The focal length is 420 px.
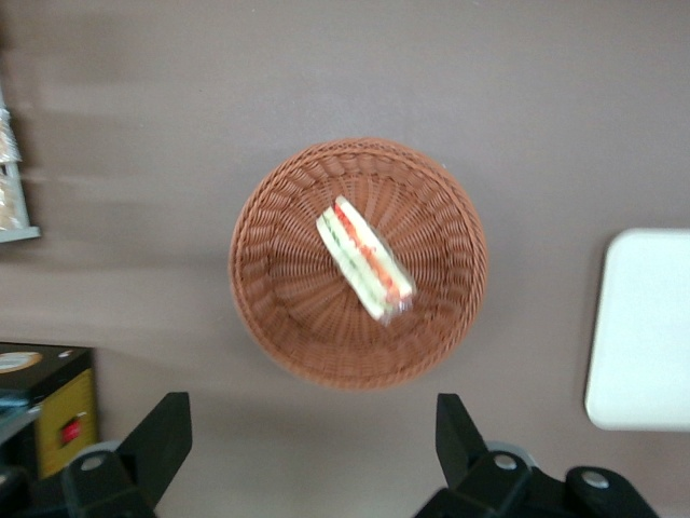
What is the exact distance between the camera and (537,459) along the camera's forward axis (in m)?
0.584

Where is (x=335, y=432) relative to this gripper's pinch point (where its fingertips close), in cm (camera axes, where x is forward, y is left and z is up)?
(41.5, 0.5, -18.0)

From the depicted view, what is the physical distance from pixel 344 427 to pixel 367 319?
6.41 inches

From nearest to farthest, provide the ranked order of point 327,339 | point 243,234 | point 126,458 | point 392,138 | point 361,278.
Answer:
point 126,458 < point 361,278 < point 243,234 < point 392,138 < point 327,339

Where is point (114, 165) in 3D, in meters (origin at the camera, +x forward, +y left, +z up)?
(0.510, 0.286, 0.121)

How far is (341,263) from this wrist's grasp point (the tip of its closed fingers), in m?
0.288

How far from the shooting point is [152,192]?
1.695ft

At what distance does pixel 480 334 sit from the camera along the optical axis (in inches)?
21.61

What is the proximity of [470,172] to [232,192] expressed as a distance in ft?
0.962

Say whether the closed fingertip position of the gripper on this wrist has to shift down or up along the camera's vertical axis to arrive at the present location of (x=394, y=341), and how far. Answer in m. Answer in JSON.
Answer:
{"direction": "down", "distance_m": 0.046}

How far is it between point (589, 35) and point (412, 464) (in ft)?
1.925

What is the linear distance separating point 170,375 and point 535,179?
0.535m

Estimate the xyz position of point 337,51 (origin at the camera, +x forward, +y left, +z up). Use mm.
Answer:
(483, 12, 248)

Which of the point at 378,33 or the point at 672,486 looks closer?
the point at 378,33

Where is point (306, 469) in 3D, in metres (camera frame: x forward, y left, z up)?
(0.590, 0.059, -0.291)

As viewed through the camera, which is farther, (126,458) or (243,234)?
(243,234)

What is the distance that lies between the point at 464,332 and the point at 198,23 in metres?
0.473

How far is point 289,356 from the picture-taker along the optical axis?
0.507 m

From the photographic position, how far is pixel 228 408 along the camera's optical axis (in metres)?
0.572

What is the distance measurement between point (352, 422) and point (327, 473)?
0.087m

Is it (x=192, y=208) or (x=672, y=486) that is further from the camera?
(x=672, y=486)

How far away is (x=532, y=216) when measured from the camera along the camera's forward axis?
1.702 feet

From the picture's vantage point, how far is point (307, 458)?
23.08 inches

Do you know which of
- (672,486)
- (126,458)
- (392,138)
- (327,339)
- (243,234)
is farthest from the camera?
(672,486)

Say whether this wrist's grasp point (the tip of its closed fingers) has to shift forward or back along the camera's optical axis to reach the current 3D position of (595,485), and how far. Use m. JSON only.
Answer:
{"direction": "back", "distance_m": 0.071}

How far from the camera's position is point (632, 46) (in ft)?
1.575

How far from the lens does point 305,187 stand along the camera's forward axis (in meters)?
0.498
